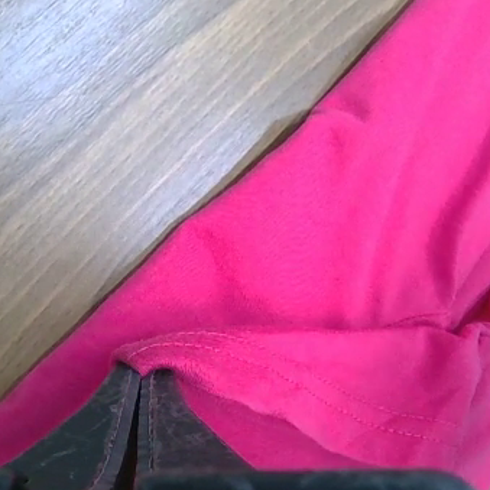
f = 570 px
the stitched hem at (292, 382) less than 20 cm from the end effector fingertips Yes.
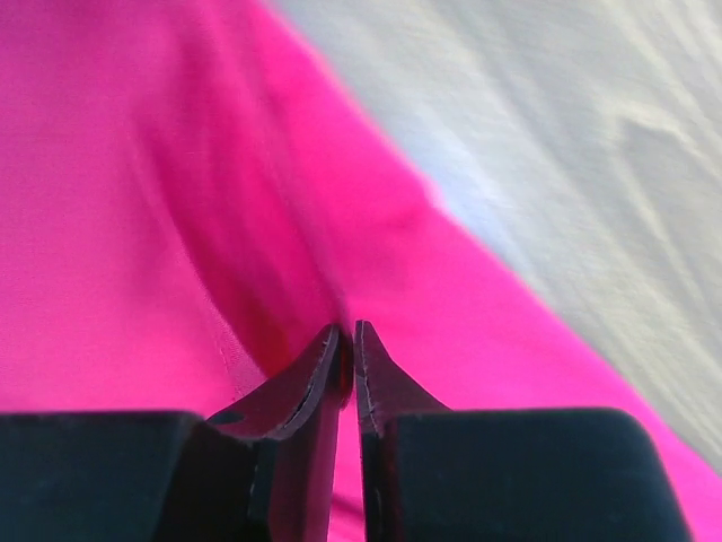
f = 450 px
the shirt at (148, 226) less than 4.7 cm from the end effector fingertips No.
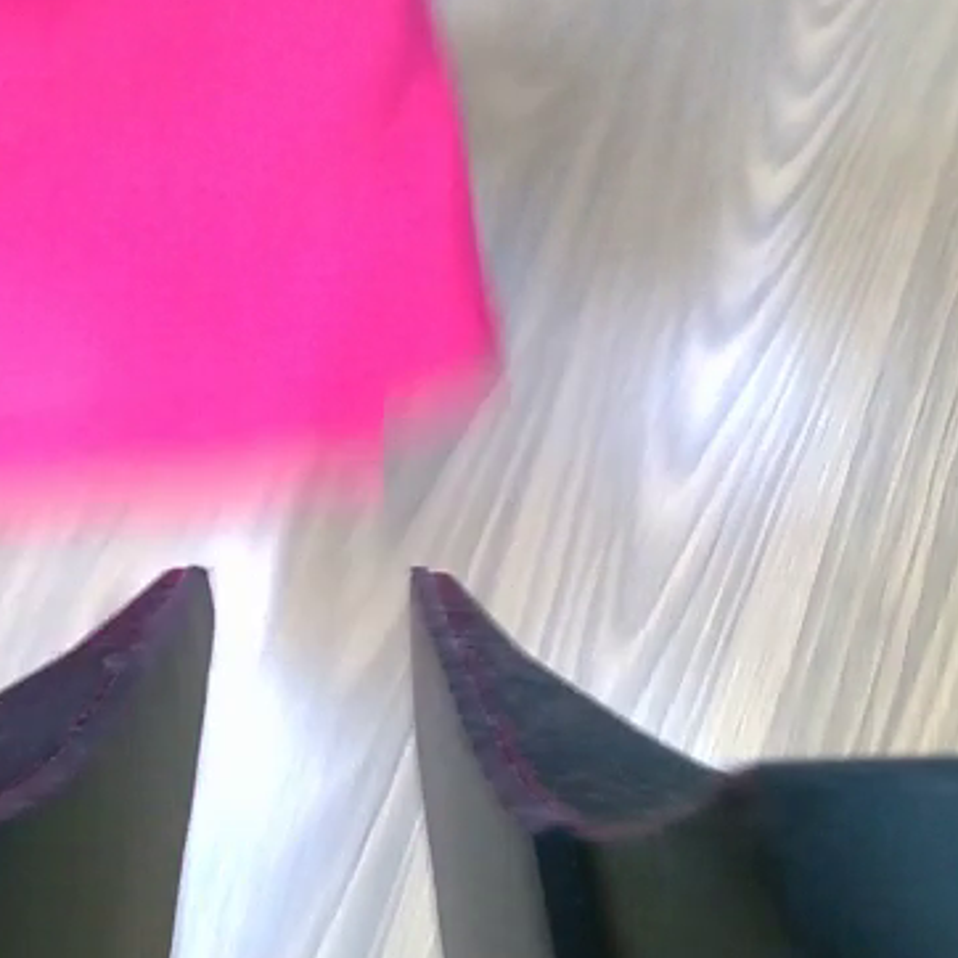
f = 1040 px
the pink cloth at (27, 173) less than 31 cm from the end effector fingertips Yes.
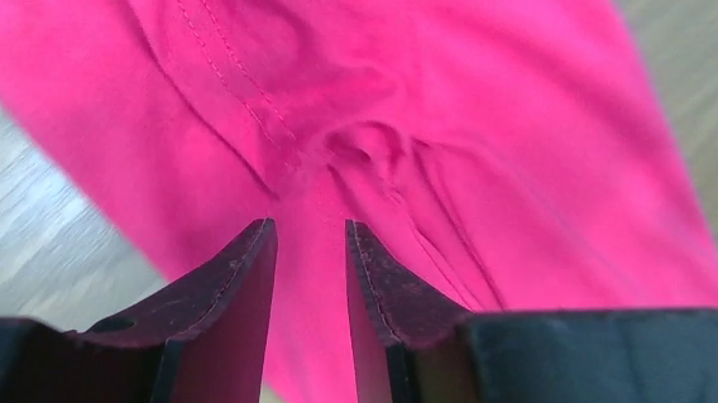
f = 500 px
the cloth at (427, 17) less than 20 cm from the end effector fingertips Yes.
